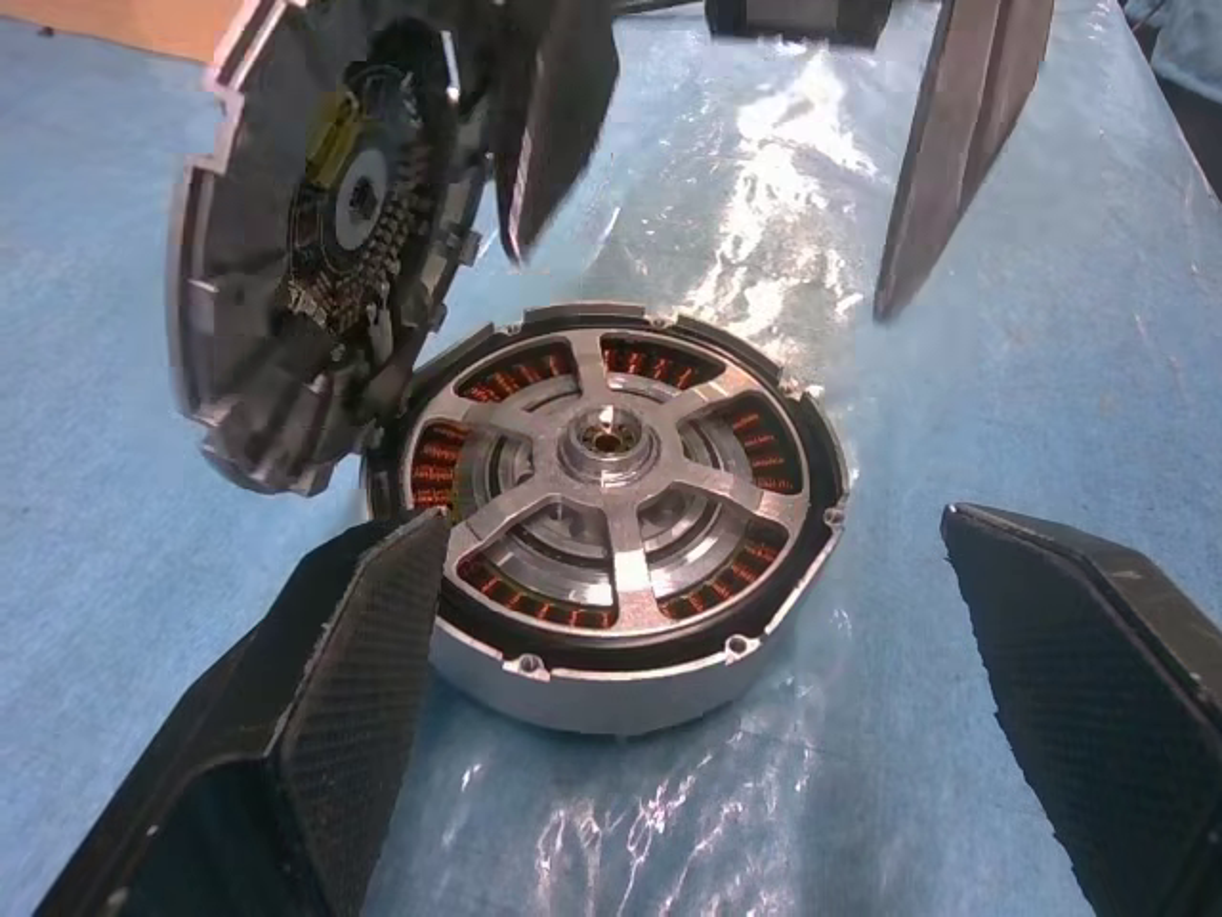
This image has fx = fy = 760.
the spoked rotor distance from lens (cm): 14.0
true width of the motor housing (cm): 7.5
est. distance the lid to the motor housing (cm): 7.9
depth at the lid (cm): 10.5
